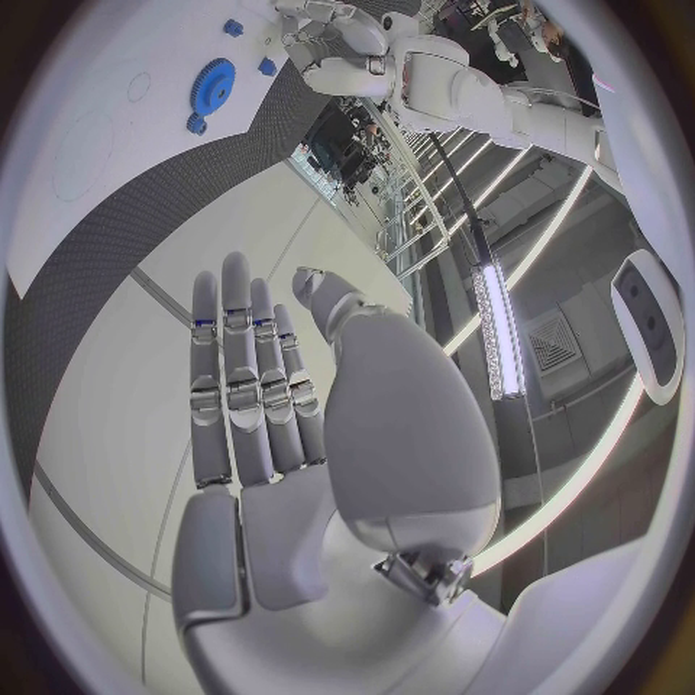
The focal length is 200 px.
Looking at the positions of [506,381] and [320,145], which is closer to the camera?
[506,381]

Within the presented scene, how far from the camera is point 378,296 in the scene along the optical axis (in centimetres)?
146.3

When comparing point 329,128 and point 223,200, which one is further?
point 329,128

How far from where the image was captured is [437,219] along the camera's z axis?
127.1 centimetres

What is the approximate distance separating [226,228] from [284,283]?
45.3 centimetres

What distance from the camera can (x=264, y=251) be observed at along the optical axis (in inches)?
42.81

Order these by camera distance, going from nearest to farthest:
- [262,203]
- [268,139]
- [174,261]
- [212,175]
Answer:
[212,175]
[268,139]
[174,261]
[262,203]

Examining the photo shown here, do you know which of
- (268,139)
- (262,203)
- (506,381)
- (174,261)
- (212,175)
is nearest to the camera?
(212,175)

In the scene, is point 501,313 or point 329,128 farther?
point 329,128

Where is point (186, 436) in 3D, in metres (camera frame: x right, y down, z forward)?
(-0.835, 0.386, 0.822)

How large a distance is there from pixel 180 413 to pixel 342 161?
1.955 metres

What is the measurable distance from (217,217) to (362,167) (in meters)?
1.422

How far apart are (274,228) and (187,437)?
1.101 m

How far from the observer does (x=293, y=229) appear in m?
1.157

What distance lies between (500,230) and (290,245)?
3.446 metres

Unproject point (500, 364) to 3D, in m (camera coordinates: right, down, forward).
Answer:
(0.487, 0.042, 0.485)

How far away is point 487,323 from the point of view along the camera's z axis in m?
0.538

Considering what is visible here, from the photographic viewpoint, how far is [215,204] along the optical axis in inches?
34.75

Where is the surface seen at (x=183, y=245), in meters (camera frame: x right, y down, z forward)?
(-0.865, -0.446, 0.814)

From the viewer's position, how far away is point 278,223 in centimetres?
110.5

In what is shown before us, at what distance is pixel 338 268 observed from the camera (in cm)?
128.9

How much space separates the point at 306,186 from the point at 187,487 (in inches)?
64.87

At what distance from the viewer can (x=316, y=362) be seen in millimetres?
1342
